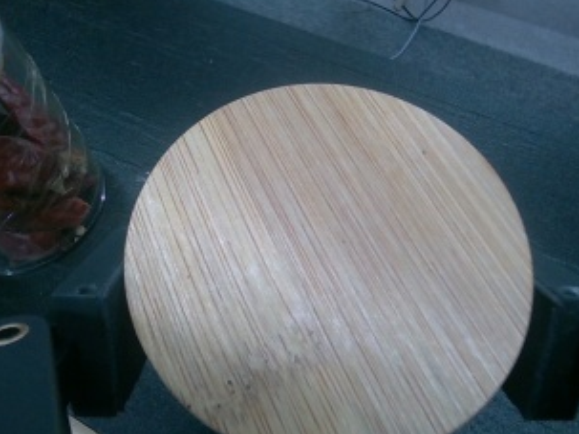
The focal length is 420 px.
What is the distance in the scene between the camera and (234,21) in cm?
21.8

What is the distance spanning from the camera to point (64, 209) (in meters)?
0.136

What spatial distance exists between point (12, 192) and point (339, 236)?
0.334 feet

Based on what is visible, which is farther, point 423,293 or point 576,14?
point 576,14

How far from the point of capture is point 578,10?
1.585 metres

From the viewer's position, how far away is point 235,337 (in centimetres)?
6.2

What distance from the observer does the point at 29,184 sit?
11.9 cm

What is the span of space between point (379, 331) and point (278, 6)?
1.768m

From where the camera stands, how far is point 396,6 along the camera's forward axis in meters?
1.621

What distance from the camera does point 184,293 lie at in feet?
0.210

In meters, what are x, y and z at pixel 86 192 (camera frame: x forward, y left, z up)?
(0.143, 0.072, 0.009)

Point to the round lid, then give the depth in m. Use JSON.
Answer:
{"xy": [323, 236], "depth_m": 0.067}

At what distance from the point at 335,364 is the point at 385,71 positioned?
172mm

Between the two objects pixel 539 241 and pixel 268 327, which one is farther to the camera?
pixel 539 241

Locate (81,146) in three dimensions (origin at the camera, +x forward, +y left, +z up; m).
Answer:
(0.137, 0.070, 0.024)

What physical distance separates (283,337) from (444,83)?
0.171 meters

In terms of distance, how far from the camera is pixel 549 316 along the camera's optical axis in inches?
2.80

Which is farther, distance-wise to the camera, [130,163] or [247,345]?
[130,163]
